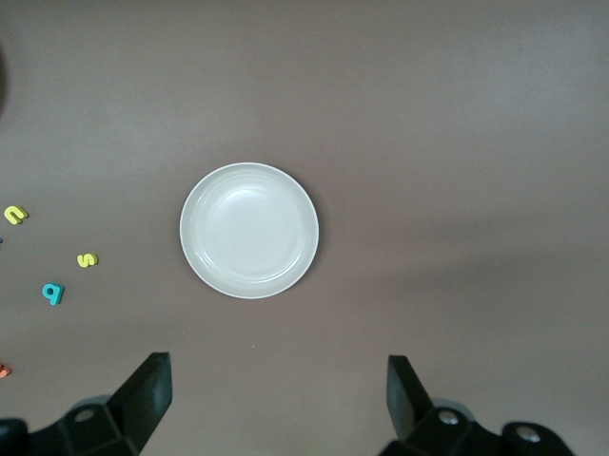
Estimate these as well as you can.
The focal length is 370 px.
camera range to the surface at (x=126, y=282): 56.6 cm.
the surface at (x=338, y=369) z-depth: 59.1 cm.
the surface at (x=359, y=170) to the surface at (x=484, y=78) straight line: 21.7 cm.
